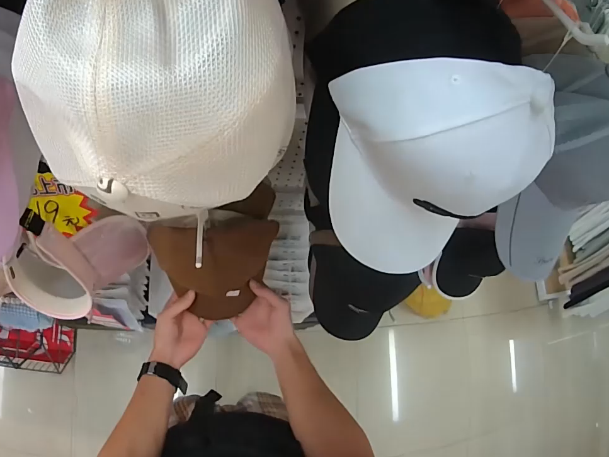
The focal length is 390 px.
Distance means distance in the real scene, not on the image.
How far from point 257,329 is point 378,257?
0.36m

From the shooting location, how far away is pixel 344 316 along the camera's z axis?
2.186ft

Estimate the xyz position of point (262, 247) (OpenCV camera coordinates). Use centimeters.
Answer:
(-6.4, 2.9, 58.1)

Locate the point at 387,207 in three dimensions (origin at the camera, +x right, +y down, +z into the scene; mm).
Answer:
(71, -17, 324)

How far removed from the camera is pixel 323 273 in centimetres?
65.1

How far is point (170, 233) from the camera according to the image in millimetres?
496

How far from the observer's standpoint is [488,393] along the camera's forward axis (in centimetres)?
197.8

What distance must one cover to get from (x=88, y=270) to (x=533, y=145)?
0.55 metres

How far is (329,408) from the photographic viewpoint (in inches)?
20.21

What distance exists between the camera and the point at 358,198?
330mm

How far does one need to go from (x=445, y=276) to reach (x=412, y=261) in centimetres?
38.2

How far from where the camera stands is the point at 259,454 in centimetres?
44.5

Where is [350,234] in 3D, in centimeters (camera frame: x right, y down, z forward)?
(4.2, 0.5, 35.2)

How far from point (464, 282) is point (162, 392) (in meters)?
0.55

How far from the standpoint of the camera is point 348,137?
30.7 cm

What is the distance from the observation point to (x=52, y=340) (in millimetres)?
1285

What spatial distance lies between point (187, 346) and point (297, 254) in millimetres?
346
